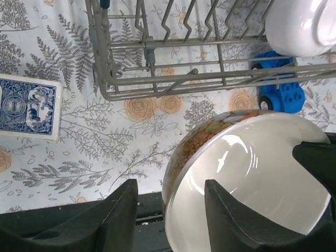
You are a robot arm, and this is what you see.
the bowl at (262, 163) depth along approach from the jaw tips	38 mm
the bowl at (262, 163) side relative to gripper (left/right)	right
